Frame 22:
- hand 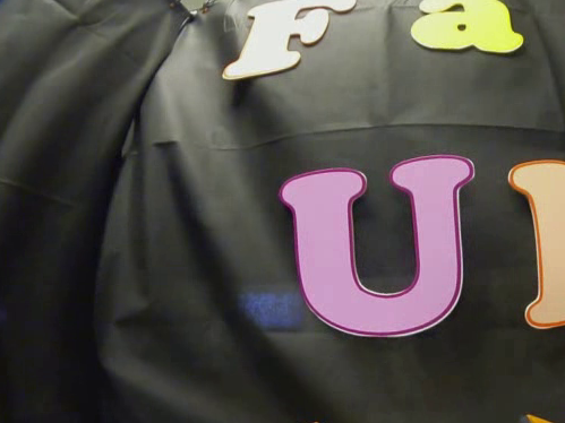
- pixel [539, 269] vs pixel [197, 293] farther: pixel [197, 293]
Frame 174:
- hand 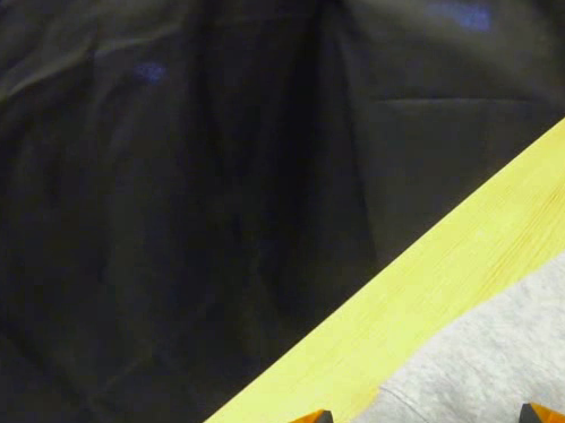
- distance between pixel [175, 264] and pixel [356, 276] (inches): 18.2
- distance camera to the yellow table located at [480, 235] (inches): 8.8
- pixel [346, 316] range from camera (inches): 7.6
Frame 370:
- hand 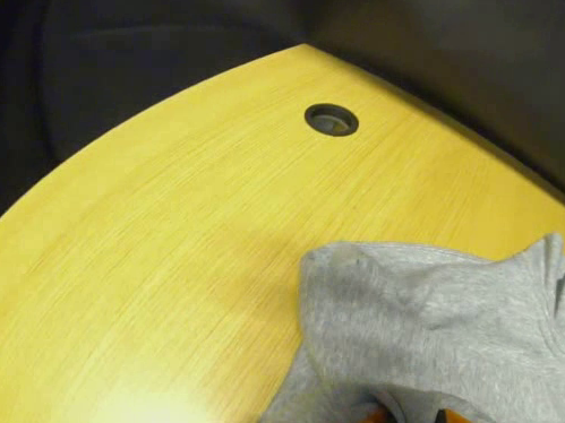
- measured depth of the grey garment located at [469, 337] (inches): 7.7
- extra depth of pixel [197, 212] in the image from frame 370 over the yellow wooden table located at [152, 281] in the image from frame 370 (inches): 1.5
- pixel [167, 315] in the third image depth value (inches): 8.0
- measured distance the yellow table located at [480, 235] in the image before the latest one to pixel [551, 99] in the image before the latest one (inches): 17.8
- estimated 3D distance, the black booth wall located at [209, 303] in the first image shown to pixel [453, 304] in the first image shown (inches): 17.1
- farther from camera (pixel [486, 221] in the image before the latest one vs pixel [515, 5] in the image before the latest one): pixel [515, 5] in the image before the latest one
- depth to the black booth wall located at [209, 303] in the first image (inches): 25.6
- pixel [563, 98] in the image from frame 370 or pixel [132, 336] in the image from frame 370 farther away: pixel [563, 98] in the image from frame 370
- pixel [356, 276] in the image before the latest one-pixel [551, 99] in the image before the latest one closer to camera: pixel [551, 99] in the image before the latest one
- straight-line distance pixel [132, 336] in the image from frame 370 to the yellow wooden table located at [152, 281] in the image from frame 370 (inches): 1.6
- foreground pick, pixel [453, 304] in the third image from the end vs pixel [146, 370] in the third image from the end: pixel [453, 304] in the third image from the end
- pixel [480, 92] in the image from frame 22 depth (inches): 22.9
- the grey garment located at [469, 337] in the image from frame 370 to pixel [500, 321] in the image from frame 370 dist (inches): 1.2
